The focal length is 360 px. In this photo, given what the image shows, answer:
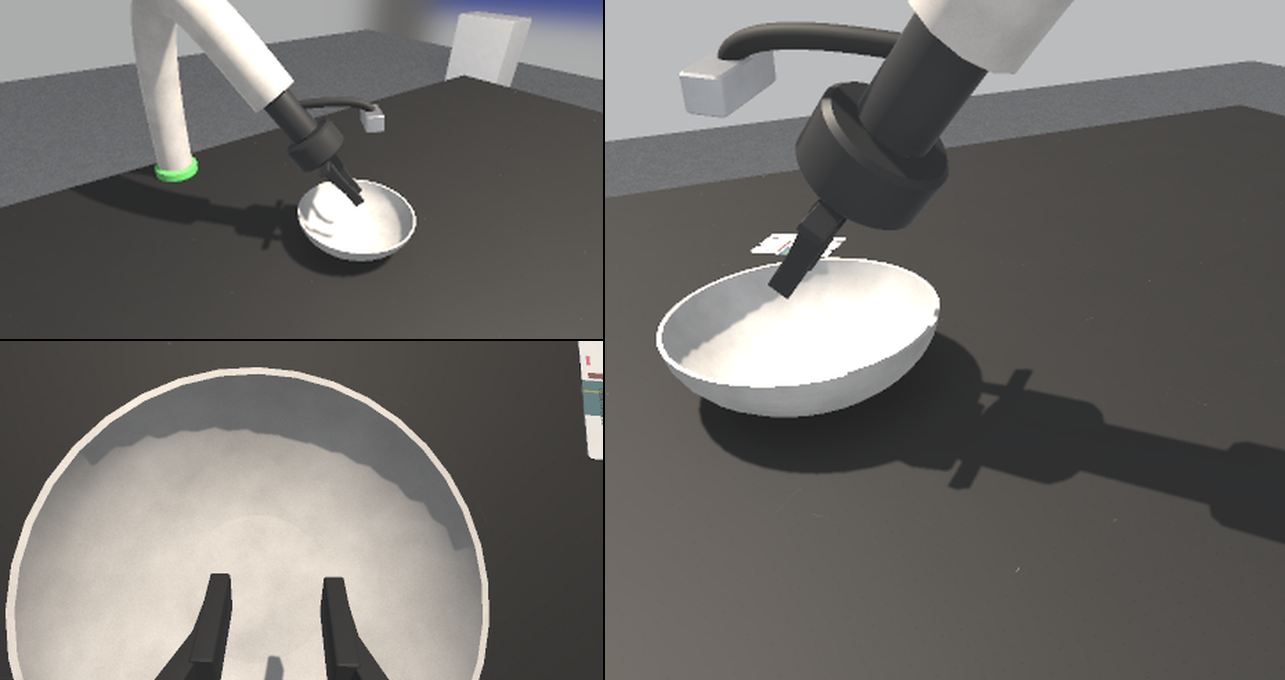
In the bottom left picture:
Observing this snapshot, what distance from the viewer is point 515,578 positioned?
0.23 m

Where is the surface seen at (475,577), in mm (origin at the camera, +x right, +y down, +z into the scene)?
(76, 30, 165)

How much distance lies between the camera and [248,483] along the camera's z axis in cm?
19.4

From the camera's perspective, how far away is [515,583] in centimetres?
22.6

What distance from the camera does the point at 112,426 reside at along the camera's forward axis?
5.60 inches

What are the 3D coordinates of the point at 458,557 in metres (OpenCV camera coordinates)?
(0.072, 0.022, 0.173)

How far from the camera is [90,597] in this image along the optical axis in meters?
0.16

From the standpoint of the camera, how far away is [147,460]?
0.17 m

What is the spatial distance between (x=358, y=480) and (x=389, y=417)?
0.128 feet

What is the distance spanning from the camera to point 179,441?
0.17 meters

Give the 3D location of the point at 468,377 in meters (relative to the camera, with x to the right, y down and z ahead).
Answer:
(0.104, -0.084, 0.240)

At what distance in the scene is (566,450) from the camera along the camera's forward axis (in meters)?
0.25

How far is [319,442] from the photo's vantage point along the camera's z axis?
0.19 metres
